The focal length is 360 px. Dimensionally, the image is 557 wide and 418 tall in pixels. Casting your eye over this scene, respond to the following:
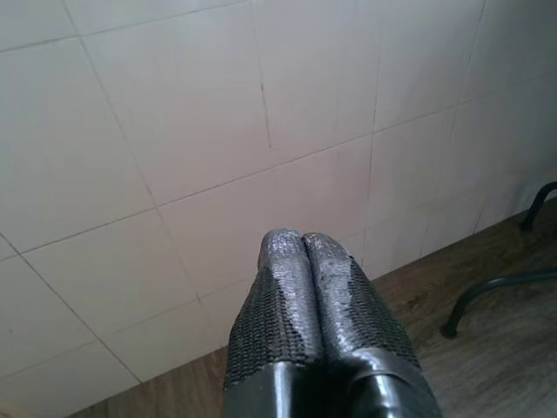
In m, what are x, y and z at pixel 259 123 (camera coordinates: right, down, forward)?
(-0.032, -0.124, 0.514)

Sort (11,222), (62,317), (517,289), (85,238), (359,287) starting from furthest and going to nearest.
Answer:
(517,289) → (62,317) → (85,238) → (11,222) → (359,287)

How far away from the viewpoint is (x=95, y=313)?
0.600 m

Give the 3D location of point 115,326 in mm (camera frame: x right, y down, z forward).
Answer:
(-303, 215, 640)

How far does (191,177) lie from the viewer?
1.704ft

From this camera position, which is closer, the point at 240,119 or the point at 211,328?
the point at 240,119

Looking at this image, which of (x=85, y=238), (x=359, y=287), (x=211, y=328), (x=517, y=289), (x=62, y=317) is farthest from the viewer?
(x=517, y=289)

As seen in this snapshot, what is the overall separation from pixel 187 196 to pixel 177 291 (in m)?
0.210

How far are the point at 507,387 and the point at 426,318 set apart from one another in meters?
0.197

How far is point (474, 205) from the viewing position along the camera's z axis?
92.3cm

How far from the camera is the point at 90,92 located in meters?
0.397

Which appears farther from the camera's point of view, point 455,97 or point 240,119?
point 455,97

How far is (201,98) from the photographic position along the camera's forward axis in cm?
45.5

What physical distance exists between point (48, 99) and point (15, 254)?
0.756 feet

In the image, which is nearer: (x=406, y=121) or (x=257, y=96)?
(x=257, y=96)

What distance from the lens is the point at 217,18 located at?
0.407m

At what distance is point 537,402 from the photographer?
27.16 inches

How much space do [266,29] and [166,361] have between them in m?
0.691

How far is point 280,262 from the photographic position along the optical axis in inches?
2.74

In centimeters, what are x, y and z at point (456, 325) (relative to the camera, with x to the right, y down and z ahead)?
(38.4, 25.6, 77.7)

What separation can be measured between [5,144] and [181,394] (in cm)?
59.8

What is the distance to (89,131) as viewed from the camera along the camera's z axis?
16.59 inches

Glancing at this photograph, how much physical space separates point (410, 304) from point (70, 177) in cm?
76.9
